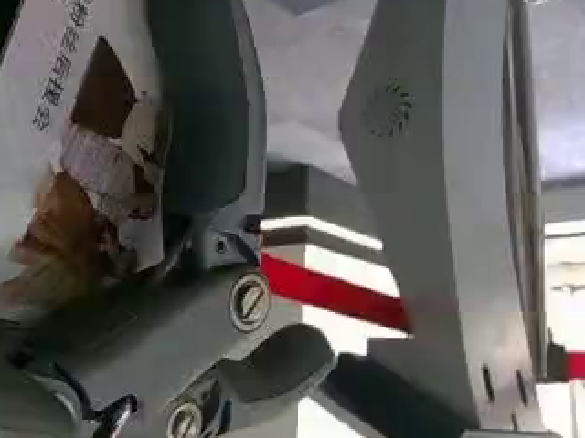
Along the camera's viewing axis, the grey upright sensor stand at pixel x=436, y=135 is 1.17 meters out.
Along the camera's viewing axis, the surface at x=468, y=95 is 1.24 meters out.
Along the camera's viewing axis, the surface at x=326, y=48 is 2.16 meters out.
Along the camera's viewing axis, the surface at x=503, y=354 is 1.15 meters out.
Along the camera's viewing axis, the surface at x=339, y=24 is 2.03 meters out.
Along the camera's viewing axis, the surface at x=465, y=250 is 1.14 meters out.
